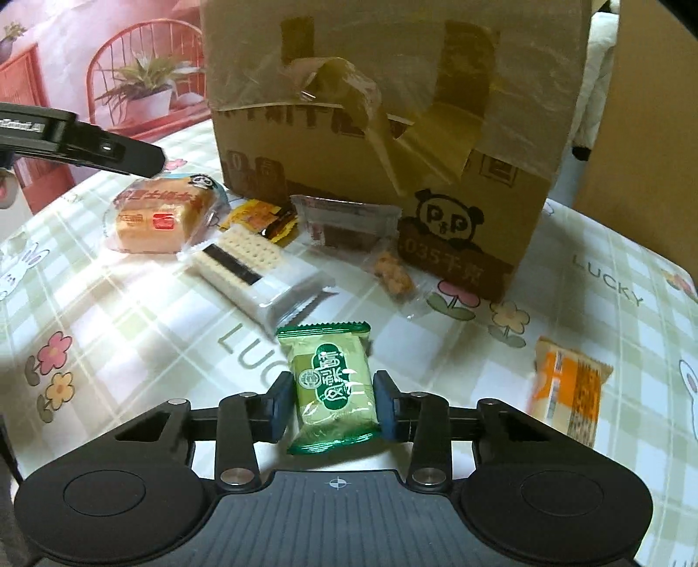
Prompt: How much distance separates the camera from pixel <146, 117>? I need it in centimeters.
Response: Along the camera's viewing axis, pixel <146, 117> is 76.8 cm out.

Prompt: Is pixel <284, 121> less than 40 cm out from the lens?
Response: Yes

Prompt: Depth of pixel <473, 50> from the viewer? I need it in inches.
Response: The distance from the camera to pixel <473, 50> is 4.5 in.

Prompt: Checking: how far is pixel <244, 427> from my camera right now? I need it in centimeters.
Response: From where the picture was taken, pixel <244, 427> is about 7.7 cm away.

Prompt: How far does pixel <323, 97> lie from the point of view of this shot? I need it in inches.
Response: From the lens, pixel <323, 97> is about 7.3 in away.

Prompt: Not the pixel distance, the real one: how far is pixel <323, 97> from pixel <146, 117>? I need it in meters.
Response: The 3D distance between pixel <323, 97> and pixel <146, 117> comes to 0.937 m.

